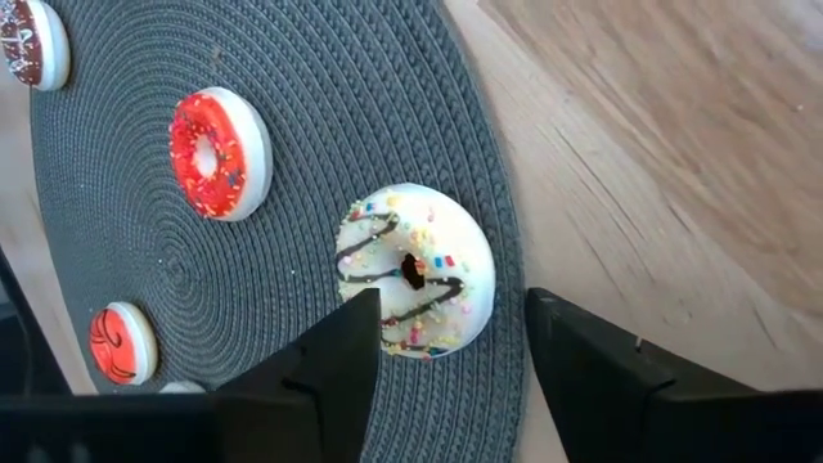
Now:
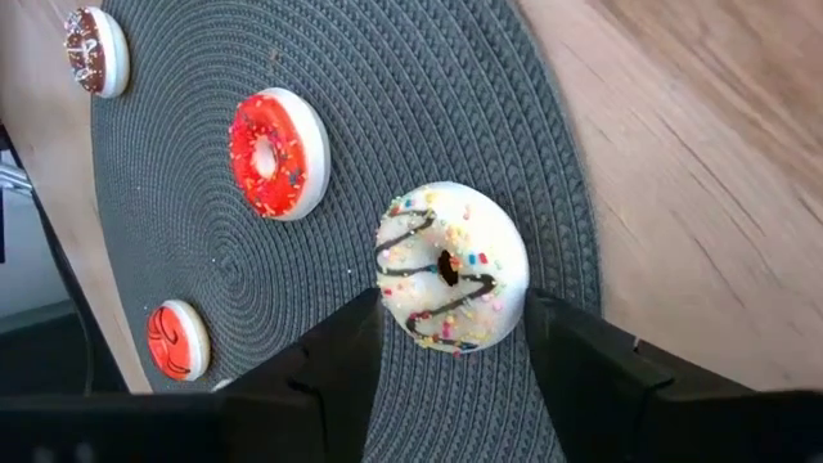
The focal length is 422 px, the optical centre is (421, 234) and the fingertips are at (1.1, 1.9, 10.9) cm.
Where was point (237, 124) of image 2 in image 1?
[176, 122]
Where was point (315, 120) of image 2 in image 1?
[255, 120]
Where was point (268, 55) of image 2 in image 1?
[211, 54]
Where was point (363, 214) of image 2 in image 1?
[305, 215]
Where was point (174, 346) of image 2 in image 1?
[117, 349]
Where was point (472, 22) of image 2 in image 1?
[404, 28]
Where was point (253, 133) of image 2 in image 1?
[193, 132]
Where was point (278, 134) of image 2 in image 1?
[216, 134]
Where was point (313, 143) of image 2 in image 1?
[252, 144]
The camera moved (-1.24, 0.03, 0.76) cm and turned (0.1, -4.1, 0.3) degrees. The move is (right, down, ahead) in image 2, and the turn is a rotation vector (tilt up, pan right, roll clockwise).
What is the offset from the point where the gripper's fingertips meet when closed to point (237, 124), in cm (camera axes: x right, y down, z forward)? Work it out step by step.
Match in image 1: (176, 122)
Lens distortion: small
Corrected for the turn = (176, 122) rotated by (-0.1, 4.1, -0.3) degrees = (214, 128)
Parallax in x = 214 - 237 = -23 px
Pixels from centre = 214 - 421 = -207 px
Depth = (focal length * move right - pixels from centre * move ahead) / parallax = (422 * (-1.24) - (-207) * 0.76) / (-23) = (-523.28 - (-157.32)) / (-23) = -365.96 / (-23) = 15.9 cm
Right of the camera = (x - centre x) * depth / focal length = (237 - 421) * 15.9 / 422 = -6.9 cm
Down from the camera = (y - centre y) * depth / focal length = (124 - 234) * 15.9 / 422 = -4.1 cm
From the fingertips = (right, down, depth) - fingertips = (-6.9, -4.1, 15.9) - (1.1, 1.9, 10.9) = (-8.0, -6.0, 5.0) cm
If I closed now, would that point be between the fingertips? no
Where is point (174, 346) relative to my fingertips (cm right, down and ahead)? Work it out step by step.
Match in image 1: (117, 349)
Lens distortion: small, but the shift is too small to rely on once the turn is undone
Estimated depth ~ 23.9 cm
Right of the camera ~ -14.2 cm
Down from the camera ~ 6.4 cm
From the fingertips = (right, down, depth) - fingertips = (-14.2, 6.4, 23.9) - (1.1, 1.9, 10.9) = (-15.3, 4.5, 13.0) cm
If I closed now, would that point be between the fingertips? no
